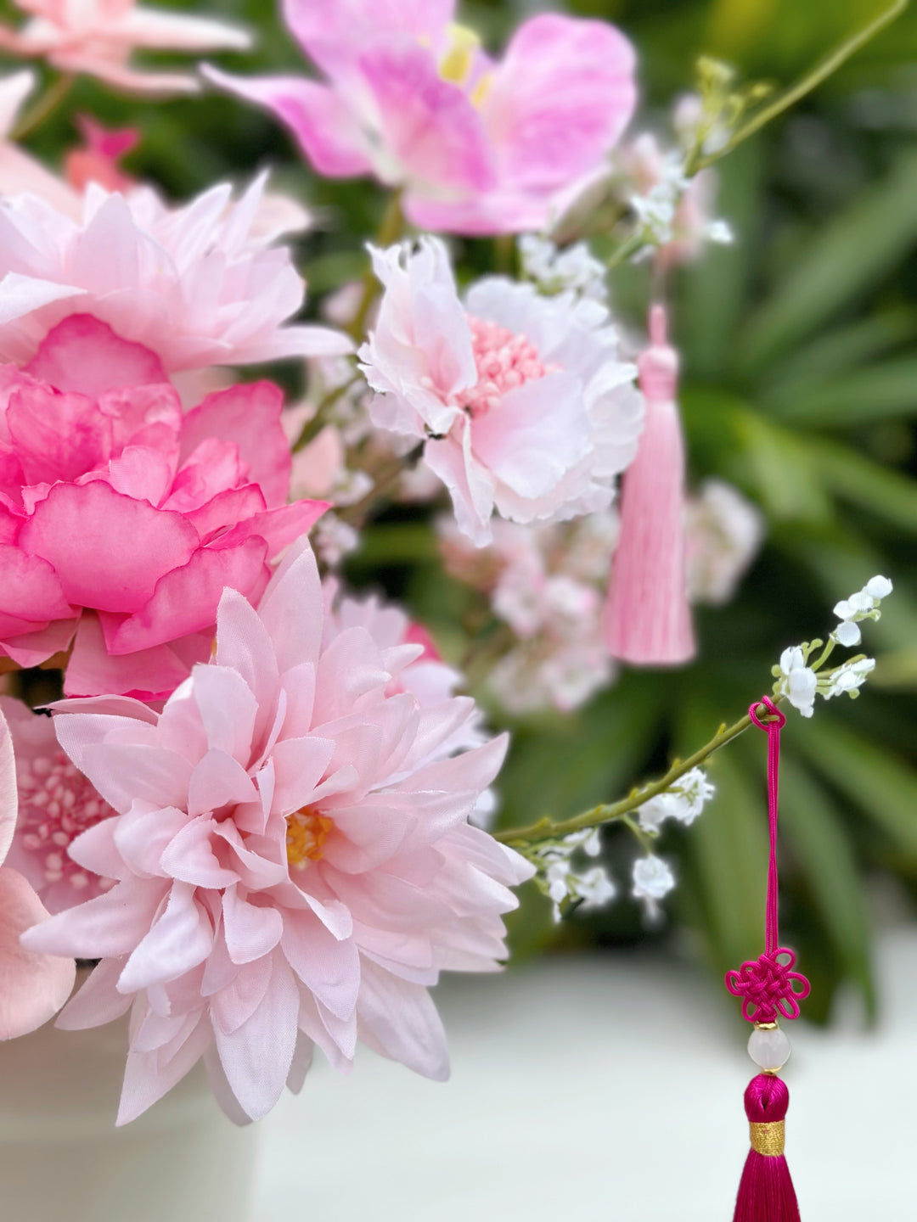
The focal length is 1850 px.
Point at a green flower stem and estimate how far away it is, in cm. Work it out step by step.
Position in the image: (628, 802)
Endpoints: (502, 843), (780, 699)
Size in the image = √((780 - 502)² + (843 - 699)²) = 313 px
Physical size ≈ 6.1 cm
Distance = focal length · physical size / size in the image = 1850 · 6.1 / 313 = 36.1 cm
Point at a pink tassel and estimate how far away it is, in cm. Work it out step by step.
Position in the image: (652, 525)
Endpoints: (647, 665), (661, 305)
Size in the image = √((661 - 647)² + (665 - 305)²) = 360 px
Physical size ≈ 8.0 cm
Distance = focal length · physical size / size in the image = 1850 · 8.0 / 360 = 41.1 cm
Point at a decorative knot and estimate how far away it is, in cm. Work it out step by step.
Position in the image: (769, 986)
Endpoints: (730, 991), (807, 980)
Size in the image = √((807 - 730)² + (991 - 980)²) = 78 px
Physical size ≈ 1.5 cm
Distance = focal length · physical size / size in the image = 1850 · 1.5 / 78 = 35.6 cm
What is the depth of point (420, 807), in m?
0.335
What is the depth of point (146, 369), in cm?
36.7
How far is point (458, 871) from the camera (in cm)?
34.3
